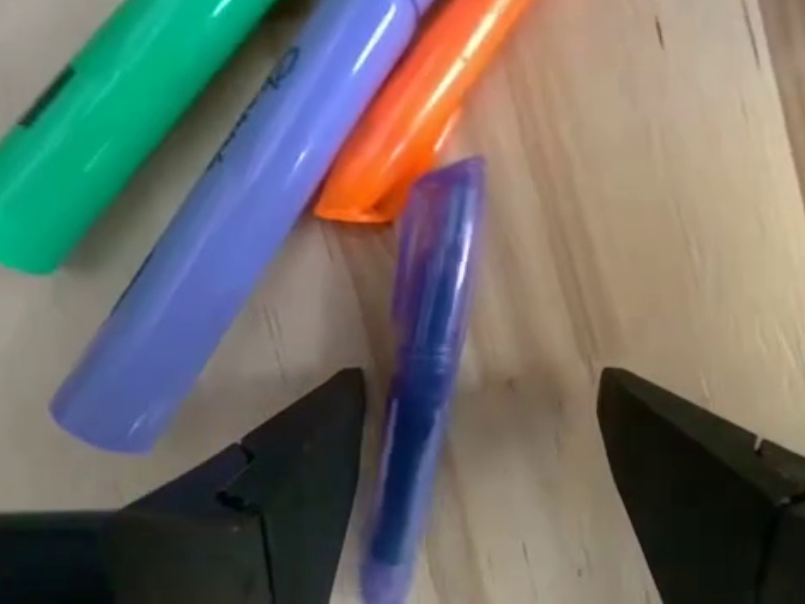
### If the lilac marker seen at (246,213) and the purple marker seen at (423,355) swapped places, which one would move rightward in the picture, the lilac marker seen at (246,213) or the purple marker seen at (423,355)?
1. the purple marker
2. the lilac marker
2

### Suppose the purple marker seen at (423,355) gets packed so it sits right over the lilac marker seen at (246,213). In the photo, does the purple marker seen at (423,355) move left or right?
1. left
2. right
1

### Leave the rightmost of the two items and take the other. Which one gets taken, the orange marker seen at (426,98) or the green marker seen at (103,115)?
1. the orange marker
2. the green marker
2

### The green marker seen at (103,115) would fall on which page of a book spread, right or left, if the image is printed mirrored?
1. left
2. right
2

